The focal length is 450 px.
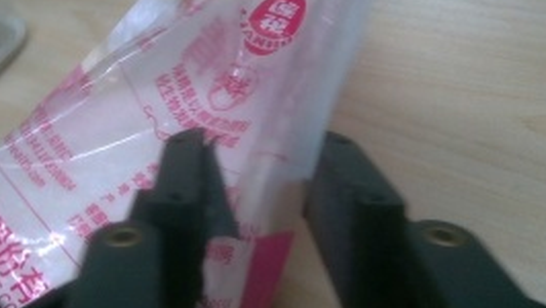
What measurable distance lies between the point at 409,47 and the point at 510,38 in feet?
0.13

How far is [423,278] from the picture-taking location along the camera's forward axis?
0.213ft

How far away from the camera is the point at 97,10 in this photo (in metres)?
0.25

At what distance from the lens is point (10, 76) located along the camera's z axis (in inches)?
8.91

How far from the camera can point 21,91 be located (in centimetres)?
21.9

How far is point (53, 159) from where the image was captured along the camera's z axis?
138 mm

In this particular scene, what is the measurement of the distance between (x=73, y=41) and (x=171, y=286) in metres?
0.20

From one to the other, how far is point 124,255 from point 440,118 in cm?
14.8

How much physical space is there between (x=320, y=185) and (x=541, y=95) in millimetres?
133

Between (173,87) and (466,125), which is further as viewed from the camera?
(466,125)

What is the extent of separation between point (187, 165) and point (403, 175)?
0.342 feet

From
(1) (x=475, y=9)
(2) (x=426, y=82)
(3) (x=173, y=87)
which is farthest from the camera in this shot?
(1) (x=475, y=9)

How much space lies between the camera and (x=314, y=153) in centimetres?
9.3

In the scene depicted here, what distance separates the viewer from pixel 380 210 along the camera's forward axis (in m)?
0.07

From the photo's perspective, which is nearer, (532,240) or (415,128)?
(532,240)

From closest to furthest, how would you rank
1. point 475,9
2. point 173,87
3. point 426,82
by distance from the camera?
1. point 173,87
2. point 426,82
3. point 475,9

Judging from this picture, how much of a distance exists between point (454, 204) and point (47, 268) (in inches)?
5.11

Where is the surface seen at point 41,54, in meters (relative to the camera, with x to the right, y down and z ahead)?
(-0.129, -0.056, 0.233)

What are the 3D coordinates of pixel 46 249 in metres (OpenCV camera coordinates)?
(-0.061, 0.026, 0.114)

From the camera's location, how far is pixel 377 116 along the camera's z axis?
185 millimetres

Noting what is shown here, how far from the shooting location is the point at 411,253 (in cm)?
7.0

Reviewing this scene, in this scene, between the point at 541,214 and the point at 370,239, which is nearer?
the point at 370,239

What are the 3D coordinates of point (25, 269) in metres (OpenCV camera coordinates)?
(-0.065, 0.031, 0.111)
